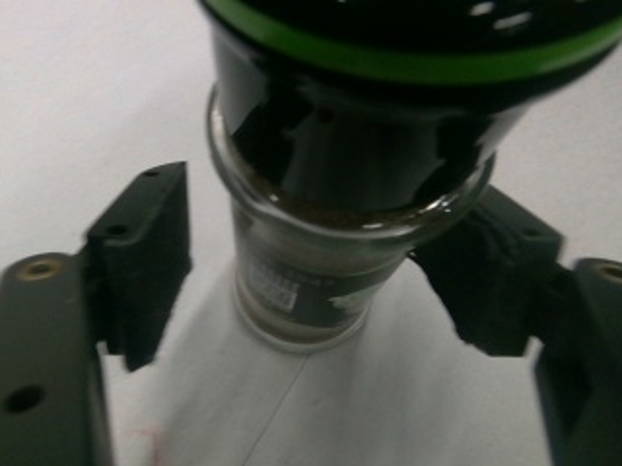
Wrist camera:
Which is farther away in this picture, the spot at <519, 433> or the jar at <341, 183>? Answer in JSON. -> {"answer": "spot at <519, 433>"}
